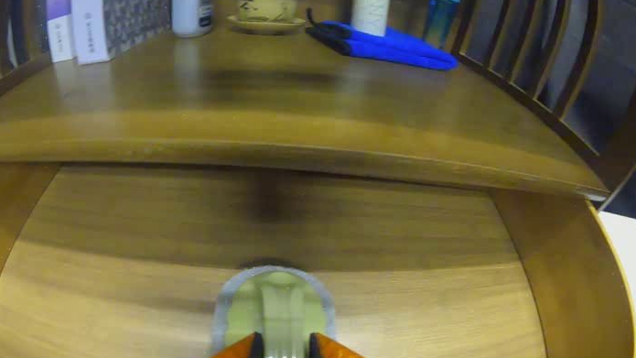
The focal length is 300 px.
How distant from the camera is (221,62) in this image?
0.200 metres

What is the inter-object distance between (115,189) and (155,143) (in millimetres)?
169

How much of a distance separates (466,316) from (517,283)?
0.083 meters

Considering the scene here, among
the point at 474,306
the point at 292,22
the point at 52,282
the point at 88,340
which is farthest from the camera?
the point at 292,22

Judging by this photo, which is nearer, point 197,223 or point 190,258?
point 190,258

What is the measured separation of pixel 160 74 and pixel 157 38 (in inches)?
5.43

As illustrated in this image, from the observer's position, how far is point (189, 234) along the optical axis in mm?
209

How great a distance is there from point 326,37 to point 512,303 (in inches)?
13.34

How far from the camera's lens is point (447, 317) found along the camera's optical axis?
0.188m

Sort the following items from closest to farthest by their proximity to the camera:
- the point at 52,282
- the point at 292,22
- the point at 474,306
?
the point at 52,282, the point at 474,306, the point at 292,22

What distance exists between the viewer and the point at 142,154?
112 mm

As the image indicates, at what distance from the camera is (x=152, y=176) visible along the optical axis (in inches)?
9.89

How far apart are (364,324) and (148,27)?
14.89 inches

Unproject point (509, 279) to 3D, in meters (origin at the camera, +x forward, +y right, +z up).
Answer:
(0.225, 0.184, -0.099)

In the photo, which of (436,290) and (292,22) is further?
(292,22)

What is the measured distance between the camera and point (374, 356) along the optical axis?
0.516 feet

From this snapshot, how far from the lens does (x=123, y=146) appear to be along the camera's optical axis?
11.0 centimetres

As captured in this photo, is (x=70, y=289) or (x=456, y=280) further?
(x=456, y=280)

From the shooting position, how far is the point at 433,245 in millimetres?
242

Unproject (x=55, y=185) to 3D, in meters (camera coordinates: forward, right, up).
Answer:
(0.220, -0.266, 0.003)

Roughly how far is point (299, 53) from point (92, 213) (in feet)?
0.793

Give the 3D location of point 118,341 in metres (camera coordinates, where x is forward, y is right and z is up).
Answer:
(0.131, -0.125, -0.116)

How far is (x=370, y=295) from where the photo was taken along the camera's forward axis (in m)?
0.195
